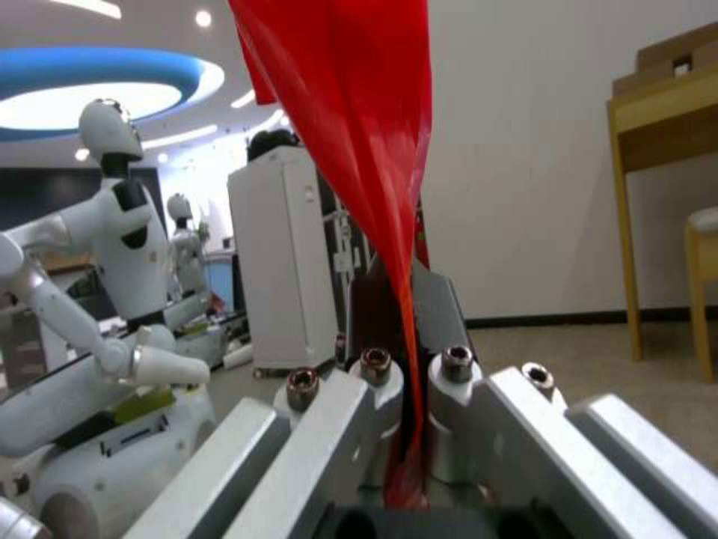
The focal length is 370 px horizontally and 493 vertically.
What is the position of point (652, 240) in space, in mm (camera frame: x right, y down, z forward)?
(1367, -99, 1701)

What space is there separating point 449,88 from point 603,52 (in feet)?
2.601

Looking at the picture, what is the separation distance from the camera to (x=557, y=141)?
1.888 metres

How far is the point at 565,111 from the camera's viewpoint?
184.8cm

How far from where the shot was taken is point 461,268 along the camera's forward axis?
7.634 ft

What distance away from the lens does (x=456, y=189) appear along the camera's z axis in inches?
89.84

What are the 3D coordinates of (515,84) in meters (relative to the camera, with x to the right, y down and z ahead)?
(0.844, -0.757, 1.983)

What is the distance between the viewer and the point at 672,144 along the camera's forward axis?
155.8 cm

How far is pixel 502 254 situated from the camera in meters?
2.144

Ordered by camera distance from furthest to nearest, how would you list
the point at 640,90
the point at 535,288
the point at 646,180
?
the point at 535,288, the point at 646,180, the point at 640,90

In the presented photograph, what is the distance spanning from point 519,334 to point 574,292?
325 mm

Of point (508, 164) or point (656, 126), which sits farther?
point (508, 164)

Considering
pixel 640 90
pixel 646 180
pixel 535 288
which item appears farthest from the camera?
pixel 535 288

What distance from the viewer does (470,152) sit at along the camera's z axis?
7.213 ft

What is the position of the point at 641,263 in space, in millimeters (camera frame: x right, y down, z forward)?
(1334, -20, 1725)

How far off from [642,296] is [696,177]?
44.2cm

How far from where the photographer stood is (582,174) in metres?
1.836

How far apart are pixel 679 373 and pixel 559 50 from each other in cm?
124.0

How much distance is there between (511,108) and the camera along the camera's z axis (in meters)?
2.013

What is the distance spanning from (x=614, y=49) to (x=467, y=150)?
78.0cm

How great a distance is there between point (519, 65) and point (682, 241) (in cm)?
99.4

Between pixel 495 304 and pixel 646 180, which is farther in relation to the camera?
pixel 495 304

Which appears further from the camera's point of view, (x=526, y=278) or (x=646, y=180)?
(x=526, y=278)
